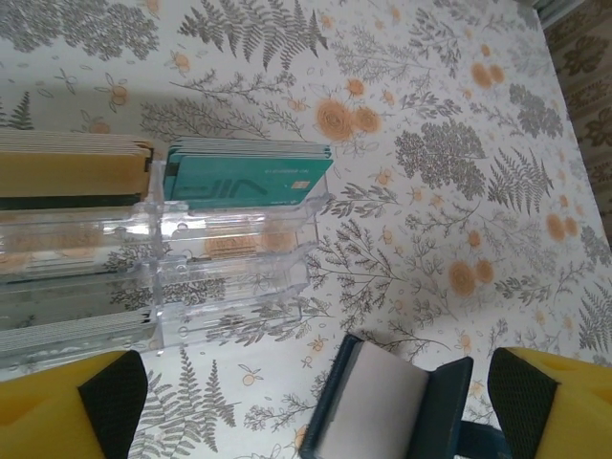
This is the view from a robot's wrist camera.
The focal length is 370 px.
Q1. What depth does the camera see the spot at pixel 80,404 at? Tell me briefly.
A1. Estimated at 70 millimeters.

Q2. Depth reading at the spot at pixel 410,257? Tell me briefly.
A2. Somewhere near 383 millimeters.

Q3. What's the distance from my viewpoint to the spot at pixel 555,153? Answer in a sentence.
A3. It's about 569 millimeters away.

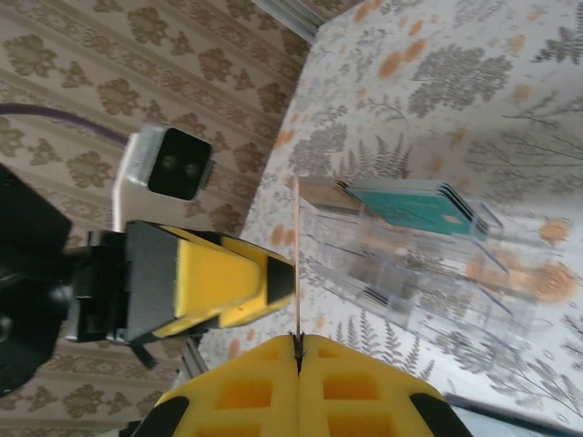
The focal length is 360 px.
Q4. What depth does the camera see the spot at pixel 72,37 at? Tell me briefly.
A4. Estimated at 590 millimeters.

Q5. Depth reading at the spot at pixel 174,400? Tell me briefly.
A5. Somewhere near 61 millimeters.

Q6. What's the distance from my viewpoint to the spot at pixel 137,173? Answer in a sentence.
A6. It's about 212 millimeters away.

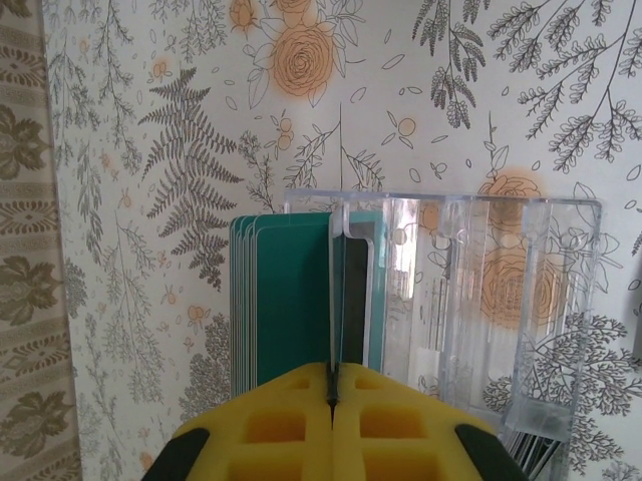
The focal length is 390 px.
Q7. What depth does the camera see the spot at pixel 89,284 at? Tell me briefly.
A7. Estimated at 360 millimeters.

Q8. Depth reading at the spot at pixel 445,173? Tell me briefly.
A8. Somewhere near 199 millimeters.

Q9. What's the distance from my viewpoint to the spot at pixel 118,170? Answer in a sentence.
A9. It's about 321 millimeters away.

